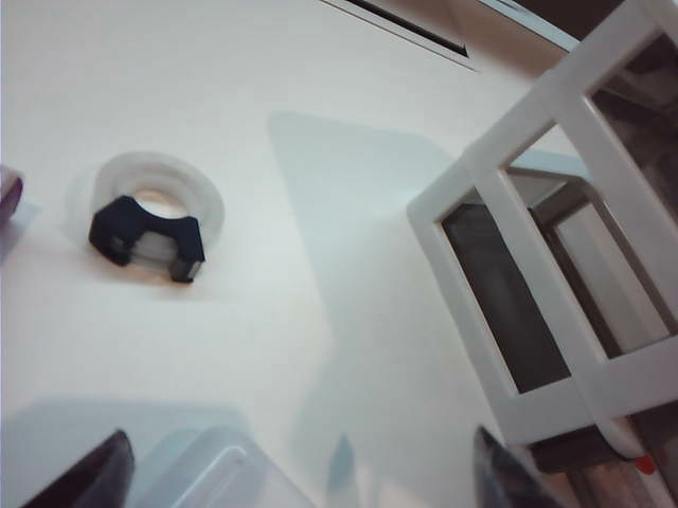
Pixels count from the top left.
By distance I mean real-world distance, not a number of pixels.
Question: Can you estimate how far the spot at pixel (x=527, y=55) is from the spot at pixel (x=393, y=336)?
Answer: approx 46.9 cm

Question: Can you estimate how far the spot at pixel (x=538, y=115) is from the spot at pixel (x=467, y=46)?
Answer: approx 29.9 cm

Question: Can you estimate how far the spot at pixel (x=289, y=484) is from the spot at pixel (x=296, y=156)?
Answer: approx 16.7 cm

